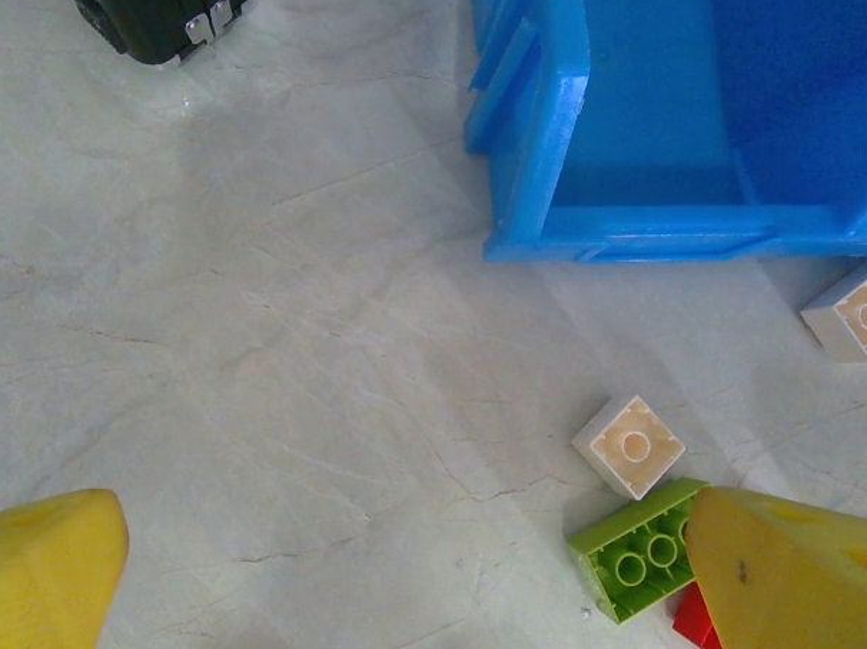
Q: Dragging the cream brick seen at (630, 446) to the left in the image: away from the centre or toward the centre?
A: toward the centre
Q: Does hugging the left side of the frame give more or less clearance from the loose green brick seen at (634, 563) than hugging the right side?
A: more
Q: If the centre marker had to be moved to sit on the loose green brick seen at (634, 563), should the marker go right or left?
A: right
Q: Which vertical edge of the frame is not the closest one to the cream brick seen at (630, 446), left or right?
A: left
